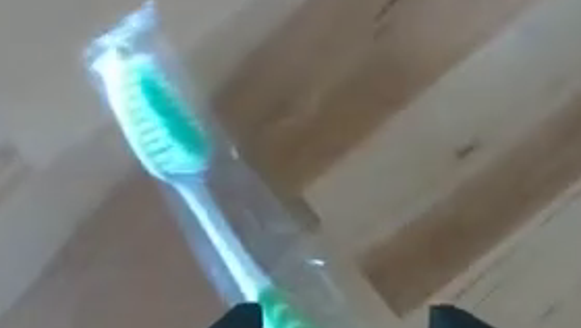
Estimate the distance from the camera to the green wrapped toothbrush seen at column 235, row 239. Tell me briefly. Its depth is about 17.7 centimetres.
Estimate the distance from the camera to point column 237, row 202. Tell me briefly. Roughly 17.9 centimetres.
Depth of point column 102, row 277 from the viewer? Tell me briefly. About 17.7 centimetres.
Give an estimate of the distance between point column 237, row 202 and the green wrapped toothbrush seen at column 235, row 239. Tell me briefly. They're about 1.0 centimetres apart.
